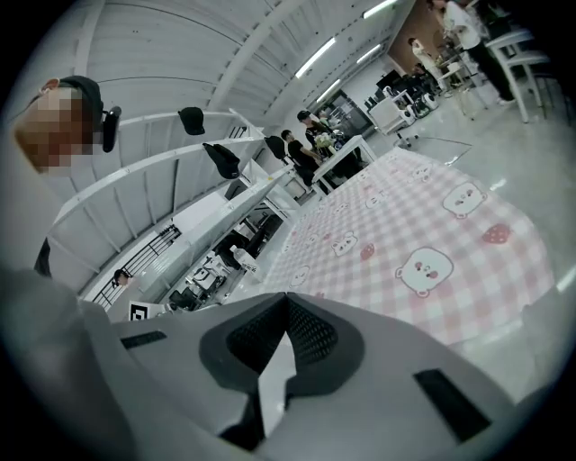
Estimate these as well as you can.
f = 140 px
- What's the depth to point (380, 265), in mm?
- 229 mm
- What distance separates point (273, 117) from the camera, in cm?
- 325.2 cm
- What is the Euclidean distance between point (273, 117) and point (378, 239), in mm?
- 4455 mm
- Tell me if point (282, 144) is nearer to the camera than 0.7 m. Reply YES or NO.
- NO
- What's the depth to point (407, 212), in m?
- 0.251 m
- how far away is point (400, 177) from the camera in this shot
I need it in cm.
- 35.1 cm
